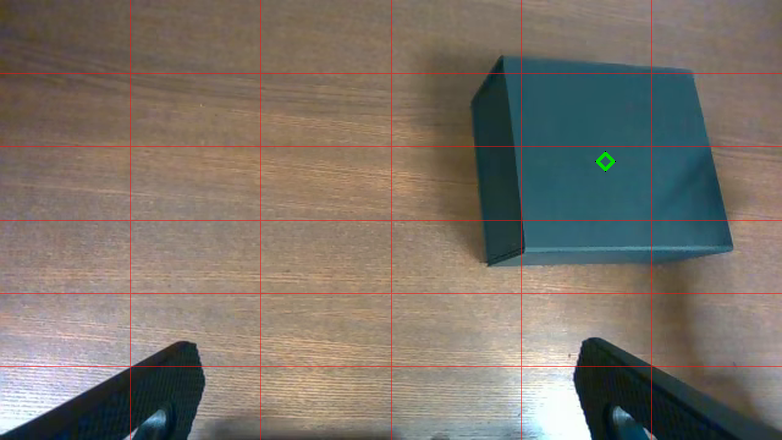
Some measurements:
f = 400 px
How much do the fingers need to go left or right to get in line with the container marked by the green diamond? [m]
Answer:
0.188 to the right
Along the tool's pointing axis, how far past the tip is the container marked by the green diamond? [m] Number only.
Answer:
0.267
